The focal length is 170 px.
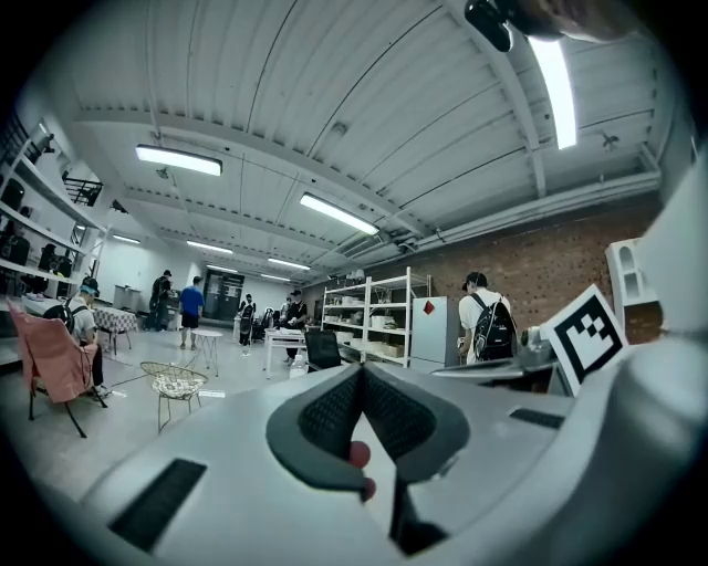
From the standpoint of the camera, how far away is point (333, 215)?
7.130 ft

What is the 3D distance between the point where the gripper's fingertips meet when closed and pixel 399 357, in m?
2.628

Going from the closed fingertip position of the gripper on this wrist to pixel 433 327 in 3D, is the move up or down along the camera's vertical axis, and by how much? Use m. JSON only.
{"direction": "down", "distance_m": 0.570}

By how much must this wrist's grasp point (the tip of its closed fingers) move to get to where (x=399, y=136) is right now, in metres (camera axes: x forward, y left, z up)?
(1.223, -0.435, 1.505)

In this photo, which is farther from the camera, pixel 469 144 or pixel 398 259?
pixel 398 259

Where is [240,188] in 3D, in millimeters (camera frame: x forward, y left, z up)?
(2128, 1814, 1465)

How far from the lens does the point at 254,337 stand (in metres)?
4.883

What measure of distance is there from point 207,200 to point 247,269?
2.940 metres

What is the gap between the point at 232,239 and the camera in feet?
13.000

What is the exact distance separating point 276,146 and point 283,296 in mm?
4798

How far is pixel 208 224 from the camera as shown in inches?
123.94

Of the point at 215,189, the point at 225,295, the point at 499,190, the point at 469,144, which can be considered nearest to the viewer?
the point at 469,144

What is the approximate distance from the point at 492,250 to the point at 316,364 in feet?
9.450

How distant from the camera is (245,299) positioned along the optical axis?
15.848 ft

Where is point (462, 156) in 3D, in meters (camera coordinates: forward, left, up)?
(1.393, -1.181, 1.377)

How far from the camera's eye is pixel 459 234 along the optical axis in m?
2.297

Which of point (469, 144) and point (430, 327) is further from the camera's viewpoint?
point (430, 327)

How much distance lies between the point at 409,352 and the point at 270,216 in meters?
3.482

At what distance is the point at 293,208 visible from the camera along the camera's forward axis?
8.790 ft

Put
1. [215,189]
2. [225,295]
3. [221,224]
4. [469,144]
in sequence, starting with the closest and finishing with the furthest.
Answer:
[469,144]
[215,189]
[221,224]
[225,295]

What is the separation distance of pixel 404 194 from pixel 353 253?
6.063 ft

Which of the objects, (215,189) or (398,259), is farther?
(398,259)

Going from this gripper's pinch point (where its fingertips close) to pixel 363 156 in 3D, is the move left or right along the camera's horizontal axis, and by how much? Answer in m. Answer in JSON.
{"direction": "right", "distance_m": 0.080}

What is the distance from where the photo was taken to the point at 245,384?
2001 mm

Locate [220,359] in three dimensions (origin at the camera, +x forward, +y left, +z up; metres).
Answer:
(2.622, 2.703, -1.585)

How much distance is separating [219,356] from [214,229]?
304.8cm

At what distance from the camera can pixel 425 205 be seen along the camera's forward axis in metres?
2.321
